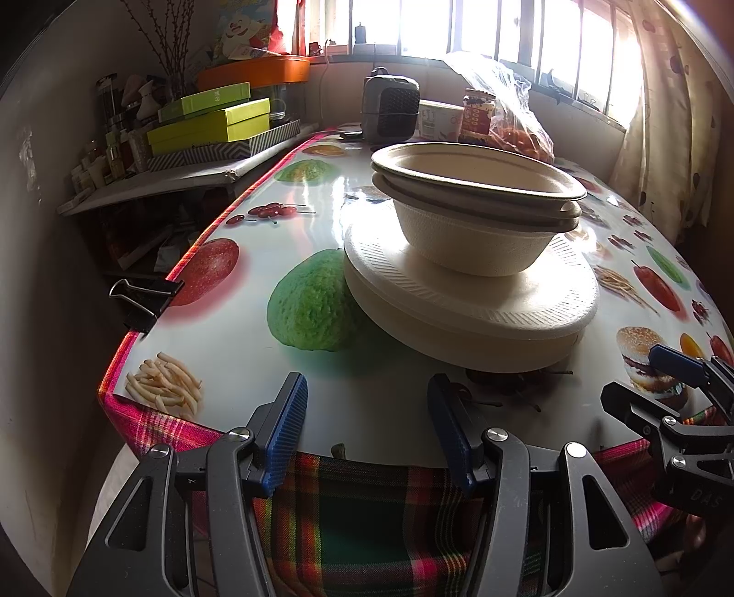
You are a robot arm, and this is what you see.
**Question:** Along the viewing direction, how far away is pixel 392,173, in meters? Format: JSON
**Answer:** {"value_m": 0.122}

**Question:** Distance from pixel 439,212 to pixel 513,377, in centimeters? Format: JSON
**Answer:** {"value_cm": 9.1}

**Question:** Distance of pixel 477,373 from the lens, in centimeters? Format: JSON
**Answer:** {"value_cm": 13.2}

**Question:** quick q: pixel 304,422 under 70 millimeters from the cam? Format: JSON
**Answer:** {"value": false}

